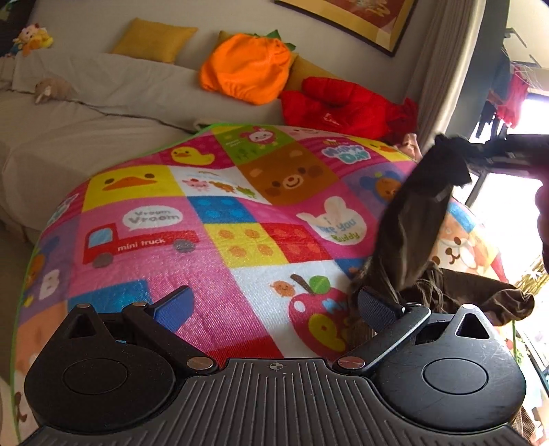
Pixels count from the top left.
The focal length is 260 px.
Operator: The orange pumpkin cushion at column 245, row 67 and the point at column 372, row 235: which one is nearer to the camera?
Robot: The closer one is the point at column 372, row 235.
Operator: Given the grey sofa at column 102, row 102 and the play mat at column 212, row 213, return the one farther from the camera.
Robot: The grey sofa is further away.
Operator: Less than 30 centimeters between the lens and the point at column 291, row 257? Return a boolean.
Robot: False
